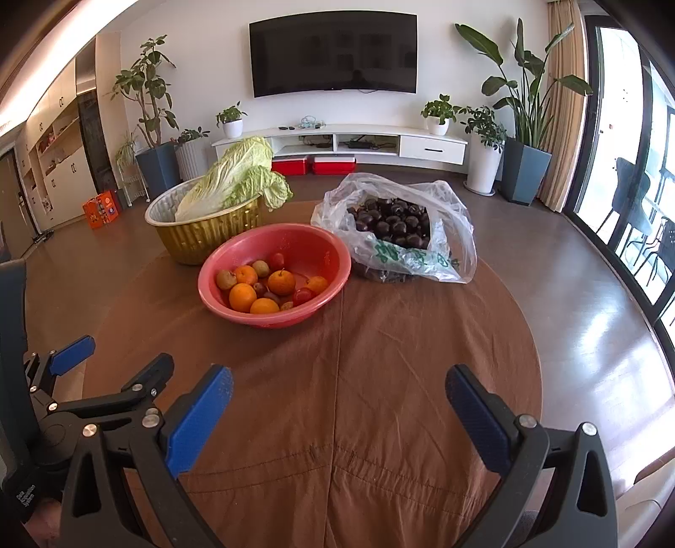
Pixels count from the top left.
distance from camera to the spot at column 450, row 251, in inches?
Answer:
15.5 in
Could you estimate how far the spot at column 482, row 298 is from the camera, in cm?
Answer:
34.0 cm
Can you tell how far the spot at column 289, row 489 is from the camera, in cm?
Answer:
17.3 cm
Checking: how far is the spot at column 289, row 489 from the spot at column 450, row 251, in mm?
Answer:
396 mm
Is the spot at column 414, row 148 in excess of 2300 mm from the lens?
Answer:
Nope
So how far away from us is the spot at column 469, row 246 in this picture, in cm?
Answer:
35.0 cm
